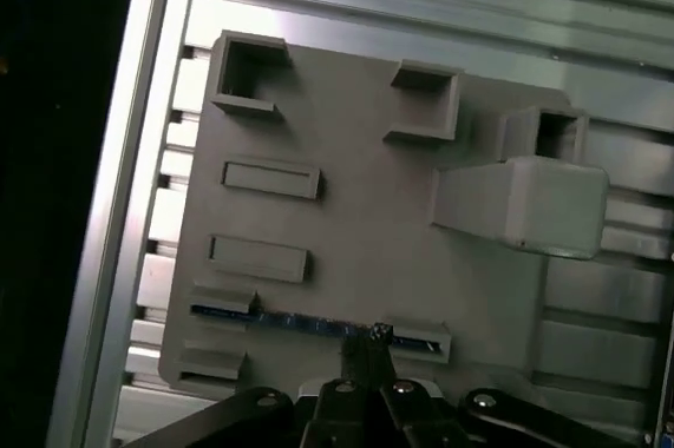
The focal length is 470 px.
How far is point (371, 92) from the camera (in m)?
0.275
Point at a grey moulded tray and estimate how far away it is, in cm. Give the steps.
Position in the image: (355, 201)
Edge pixels: (186, 207), (541, 267)
Span in the image = sqrt((541 - 186)**2 + (267 - 207)**2) = 360 px
Real span ~ 21.3 cm
Depth = focal length * real span / span in the image = 470 * 21.3 / 360 = 27.8 cm
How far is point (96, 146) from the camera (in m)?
1.044
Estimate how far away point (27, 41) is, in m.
1.052
